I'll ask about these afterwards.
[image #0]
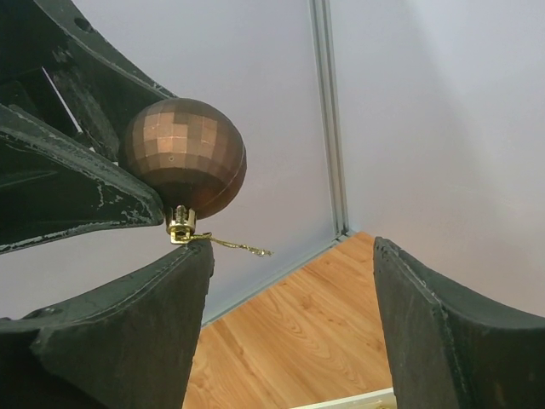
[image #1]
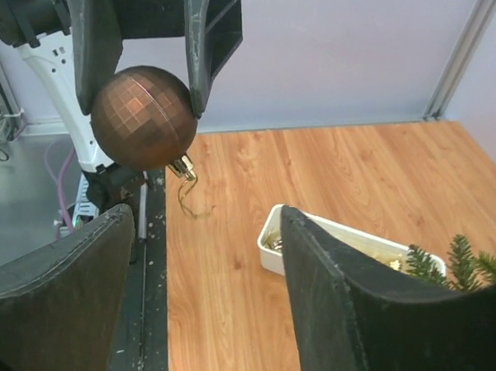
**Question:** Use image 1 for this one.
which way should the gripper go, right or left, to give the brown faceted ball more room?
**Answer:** Right

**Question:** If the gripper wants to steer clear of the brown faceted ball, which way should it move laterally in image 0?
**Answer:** Right

